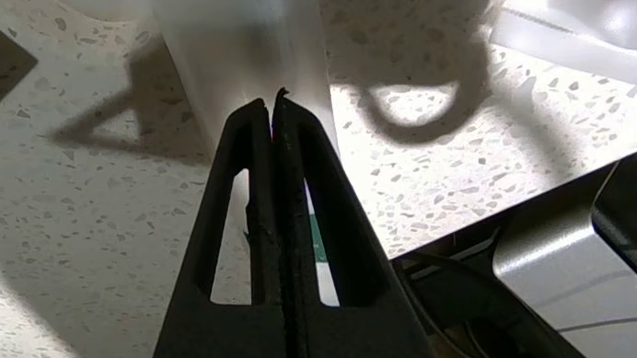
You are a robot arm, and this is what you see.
Q: Quick one: depth of the speckled tabletop at pixel [74, 253]?
A: ~8.2 inches
Q: Range to the spot at [460, 190]?
A: ~7.8 inches
Q: How far away does the spot at [133, 269] sit from the point where this was shot?
A: ~8.7 inches
Q: Depth of the spot at [156, 118] from the viewer?
A: ~6.3 inches
Q: For the spot at [35, 263] and the spot at [621, 181], which is farther from the camera?
A: The spot at [621, 181]
Q: From where this photo was taken, how far away is the spot at [627, 299]?
A: ~12.5 inches
